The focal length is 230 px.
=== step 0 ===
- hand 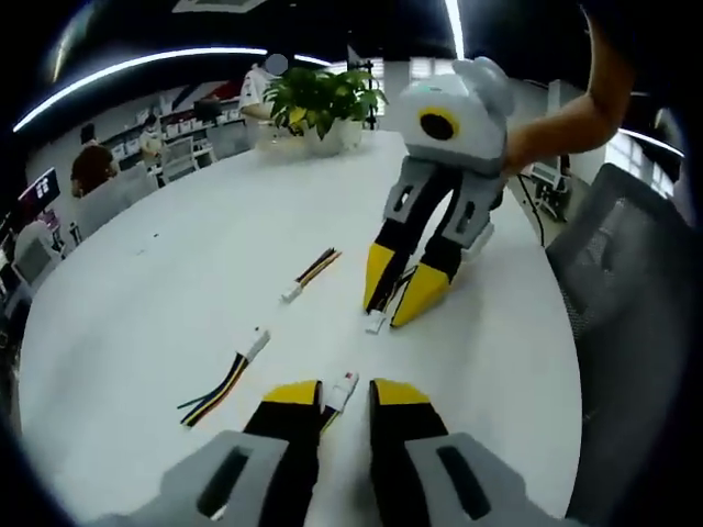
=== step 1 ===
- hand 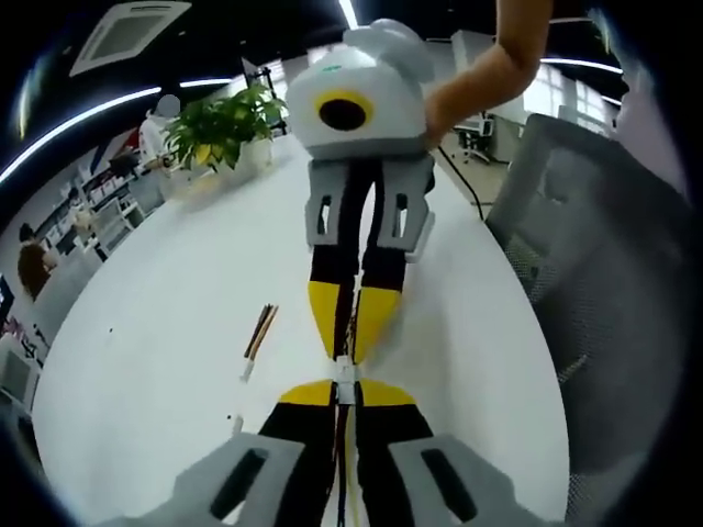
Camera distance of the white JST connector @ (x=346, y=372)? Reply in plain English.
The camera's distance to the white JST connector @ (x=346, y=372) comes out to 126 millimeters.
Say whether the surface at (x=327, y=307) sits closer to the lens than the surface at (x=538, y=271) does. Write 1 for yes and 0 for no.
1
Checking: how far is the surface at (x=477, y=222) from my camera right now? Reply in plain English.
The estimated depth of the surface at (x=477, y=222) from the camera is 278 millimeters.
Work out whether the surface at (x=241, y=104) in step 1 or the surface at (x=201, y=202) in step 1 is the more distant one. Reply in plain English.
For the surface at (x=241, y=104) in step 1 versus the surface at (x=201, y=202) in step 1, the deeper object is the surface at (x=201, y=202) in step 1.
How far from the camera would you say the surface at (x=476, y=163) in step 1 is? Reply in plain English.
From the lens, the surface at (x=476, y=163) in step 1 is about 2747 millimeters away.
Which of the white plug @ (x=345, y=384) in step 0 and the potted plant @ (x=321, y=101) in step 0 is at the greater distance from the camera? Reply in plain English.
Given the white plug @ (x=345, y=384) in step 0 and the potted plant @ (x=321, y=101) in step 0, the farther one from the lens is the potted plant.
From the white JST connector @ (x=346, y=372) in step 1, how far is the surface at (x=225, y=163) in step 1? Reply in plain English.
The surface at (x=225, y=163) in step 1 lies at a distance from the white JST connector @ (x=346, y=372) in step 1 of about 662 millimeters.
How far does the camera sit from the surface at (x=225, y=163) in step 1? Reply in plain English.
The z-distance from the camera to the surface at (x=225, y=163) in step 1 is 544 millimeters.
